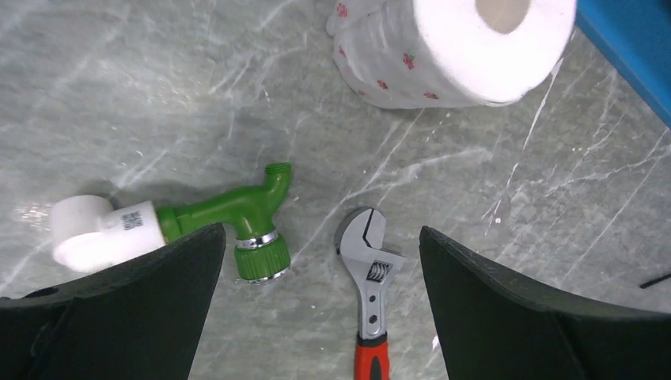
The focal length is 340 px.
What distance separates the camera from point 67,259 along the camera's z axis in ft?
0.630

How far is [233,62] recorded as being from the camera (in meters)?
0.241

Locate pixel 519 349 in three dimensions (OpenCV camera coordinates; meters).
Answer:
(0.039, 0.033, 0.072)

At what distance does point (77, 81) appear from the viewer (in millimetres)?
212

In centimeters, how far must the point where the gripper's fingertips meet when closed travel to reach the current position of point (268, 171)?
11.3

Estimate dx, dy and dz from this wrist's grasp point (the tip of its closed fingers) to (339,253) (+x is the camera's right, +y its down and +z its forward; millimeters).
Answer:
(10, 34, 137)

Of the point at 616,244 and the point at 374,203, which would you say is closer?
the point at 374,203

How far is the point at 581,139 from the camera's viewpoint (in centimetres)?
37.4

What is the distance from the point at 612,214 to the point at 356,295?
1.136 feet

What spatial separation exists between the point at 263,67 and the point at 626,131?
42.3 centimetres

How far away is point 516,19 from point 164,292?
0.206 meters

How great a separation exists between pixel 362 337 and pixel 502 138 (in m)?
0.235

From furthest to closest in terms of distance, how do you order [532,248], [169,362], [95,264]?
[532,248] → [95,264] → [169,362]

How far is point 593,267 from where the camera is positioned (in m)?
0.425

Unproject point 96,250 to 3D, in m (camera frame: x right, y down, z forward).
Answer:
(-0.136, 0.033, 0.193)

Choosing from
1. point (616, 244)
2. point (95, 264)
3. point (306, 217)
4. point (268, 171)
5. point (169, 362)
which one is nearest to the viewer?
point (169, 362)

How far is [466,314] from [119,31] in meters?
0.251

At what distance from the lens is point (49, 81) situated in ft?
0.682

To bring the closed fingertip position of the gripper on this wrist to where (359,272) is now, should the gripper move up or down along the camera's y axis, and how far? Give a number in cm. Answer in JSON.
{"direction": "down", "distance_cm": 5.2}

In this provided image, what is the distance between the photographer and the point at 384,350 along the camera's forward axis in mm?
318

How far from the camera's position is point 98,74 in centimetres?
21.5

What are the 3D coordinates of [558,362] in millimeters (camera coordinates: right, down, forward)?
(40, 30, 60)

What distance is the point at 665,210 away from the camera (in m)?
0.454

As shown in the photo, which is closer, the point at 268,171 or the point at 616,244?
the point at 268,171

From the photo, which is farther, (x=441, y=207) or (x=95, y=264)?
(x=441, y=207)

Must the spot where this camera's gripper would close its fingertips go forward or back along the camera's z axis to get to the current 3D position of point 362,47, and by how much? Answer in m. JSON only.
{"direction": "forward", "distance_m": 0.064}

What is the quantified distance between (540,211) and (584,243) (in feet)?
0.309
